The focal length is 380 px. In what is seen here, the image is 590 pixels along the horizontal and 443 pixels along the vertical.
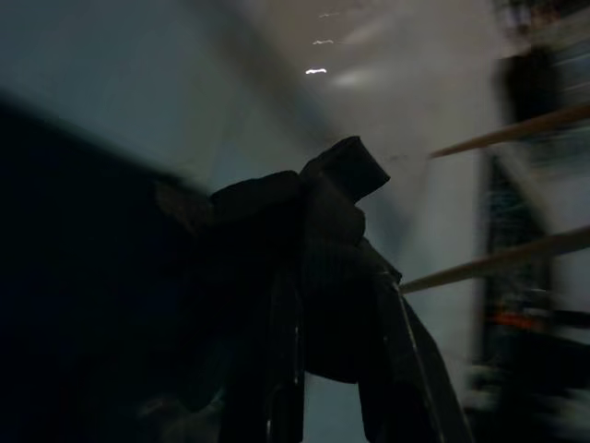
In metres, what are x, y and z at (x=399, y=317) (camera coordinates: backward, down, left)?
(-0.077, 0.020, -0.021)

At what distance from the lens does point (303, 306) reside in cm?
8.7

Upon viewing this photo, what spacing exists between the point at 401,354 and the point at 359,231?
0.185 ft

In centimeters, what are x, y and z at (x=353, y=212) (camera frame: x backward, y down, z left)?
(-12.5, -0.3, -1.8)

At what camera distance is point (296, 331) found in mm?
76

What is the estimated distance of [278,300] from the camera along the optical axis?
8.5 centimetres

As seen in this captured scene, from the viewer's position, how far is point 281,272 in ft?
0.311

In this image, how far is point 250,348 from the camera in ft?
0.238

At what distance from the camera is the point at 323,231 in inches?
4.20

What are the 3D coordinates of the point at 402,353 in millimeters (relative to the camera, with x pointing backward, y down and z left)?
(-69, 25, -19)

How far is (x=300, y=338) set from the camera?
0.248 feet

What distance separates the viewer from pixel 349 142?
15.3 centimetres

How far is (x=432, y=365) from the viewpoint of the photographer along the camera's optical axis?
68mm
